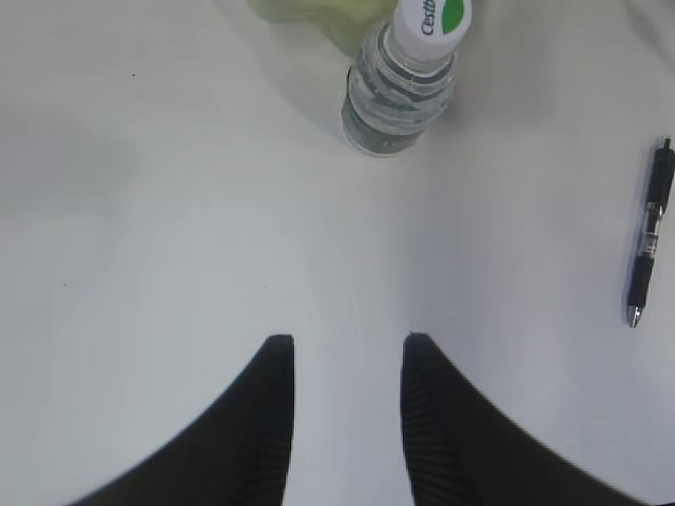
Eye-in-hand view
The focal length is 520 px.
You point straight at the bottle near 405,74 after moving 3 cm to the right and 6 cm up.
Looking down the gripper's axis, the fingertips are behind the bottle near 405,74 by 17 cm.
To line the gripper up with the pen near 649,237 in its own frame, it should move 23 cm to the right and 7 cm down.
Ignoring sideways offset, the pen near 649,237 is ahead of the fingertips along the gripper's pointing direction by 28 cm.
